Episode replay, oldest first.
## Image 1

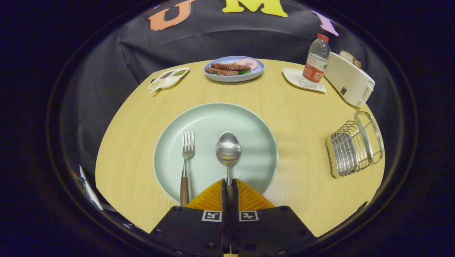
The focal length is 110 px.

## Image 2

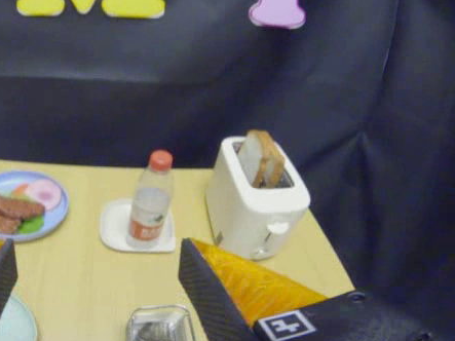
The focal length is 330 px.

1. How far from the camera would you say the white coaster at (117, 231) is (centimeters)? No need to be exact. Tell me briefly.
The depth is 58 centimetres.
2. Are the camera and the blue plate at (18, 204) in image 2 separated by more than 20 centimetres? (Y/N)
Y
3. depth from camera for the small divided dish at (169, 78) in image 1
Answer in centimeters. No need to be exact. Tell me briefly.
Around 35 centimetres.
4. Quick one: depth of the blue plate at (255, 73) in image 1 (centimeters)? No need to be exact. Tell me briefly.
About 28 centimetres.
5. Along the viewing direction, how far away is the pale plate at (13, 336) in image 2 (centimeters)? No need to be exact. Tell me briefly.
Estimated at 34 centimetres.
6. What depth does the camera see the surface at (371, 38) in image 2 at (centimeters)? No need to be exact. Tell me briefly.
80 centimetres from the camera.
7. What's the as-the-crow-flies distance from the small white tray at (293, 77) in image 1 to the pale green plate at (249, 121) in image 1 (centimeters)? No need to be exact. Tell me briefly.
My estimate is 28 centimetres.
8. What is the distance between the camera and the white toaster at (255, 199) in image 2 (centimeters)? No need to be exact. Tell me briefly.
About 51 centimetres.
